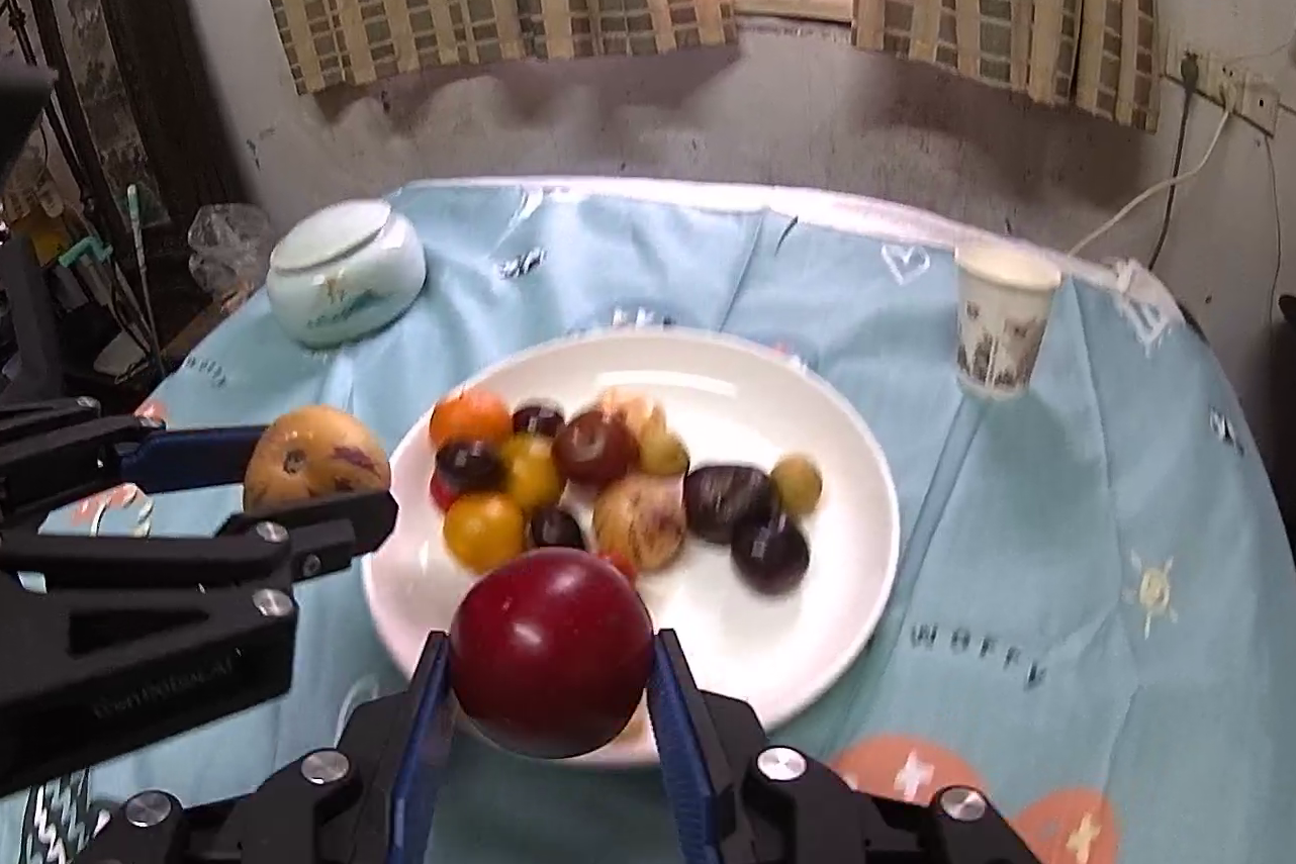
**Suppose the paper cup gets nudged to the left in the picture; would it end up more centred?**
yes

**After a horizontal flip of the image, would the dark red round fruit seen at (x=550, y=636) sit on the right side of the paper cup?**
yes

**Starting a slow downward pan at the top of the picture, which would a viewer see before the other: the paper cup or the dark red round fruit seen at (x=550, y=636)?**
the paper cup

